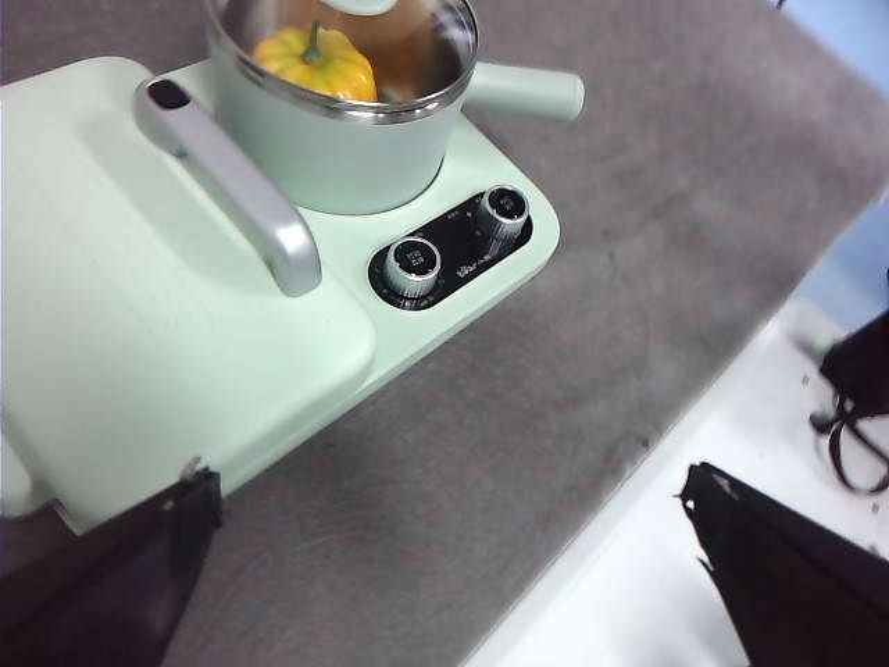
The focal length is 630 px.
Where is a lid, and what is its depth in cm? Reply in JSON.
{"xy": [320, 42], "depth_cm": 39.4}
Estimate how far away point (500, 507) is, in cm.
40.1
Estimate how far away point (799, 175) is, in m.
0.66
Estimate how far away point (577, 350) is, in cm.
47.5
